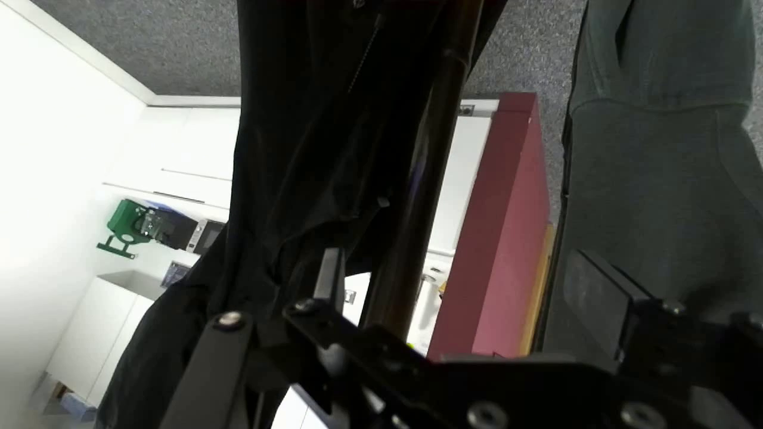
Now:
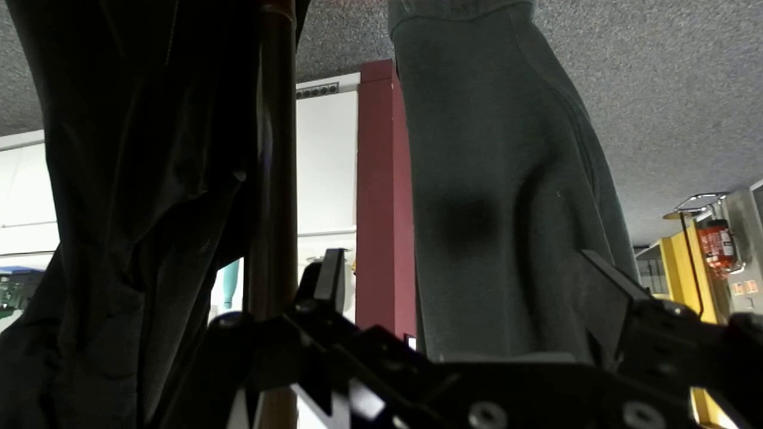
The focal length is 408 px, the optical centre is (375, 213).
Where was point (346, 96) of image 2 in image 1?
[479, 121]
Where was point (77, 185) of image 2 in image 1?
[252, 180]
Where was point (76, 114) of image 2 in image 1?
[265, 121]
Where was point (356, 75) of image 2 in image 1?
[495, 102]
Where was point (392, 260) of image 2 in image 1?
[484, 296]
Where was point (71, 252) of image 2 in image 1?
[234, 236]
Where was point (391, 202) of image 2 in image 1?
[498, 237]
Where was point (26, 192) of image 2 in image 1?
[185, 146]
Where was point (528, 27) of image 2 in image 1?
[737, 131]
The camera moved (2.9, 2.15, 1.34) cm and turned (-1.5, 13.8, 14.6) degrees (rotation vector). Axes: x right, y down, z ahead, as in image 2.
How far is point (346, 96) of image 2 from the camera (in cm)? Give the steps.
Same point in image 1: (479, 121)
Lens distortion: small
Without the rotation = (479, 121) rotated by (1.5, -13.8, -14.6) degrees = (353, 102)
Shift in x = 353 - 346 = 7 px, too small to triangulate
Depth by eye ≈ 203.8 cm
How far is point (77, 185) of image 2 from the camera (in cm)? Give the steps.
Same point in image 1: (252, 180)
Lens distortion: small
Without the rotation = (252, 180) rotated by (1.5, -13.8, -14.6) degrees = (128, 214)
Shift in x = 128 - 77 = 51 px
Pixels from centre = 128 - 375 = -247 px
Depth = (focal length · move right - pixels from centre · move ahead) / shift = (408 · 2.9 - (-247) · 1.34) / 51 = (1183.2 - (-330.98)) / 51 = 1514.18 / 51 = 29.7 cm
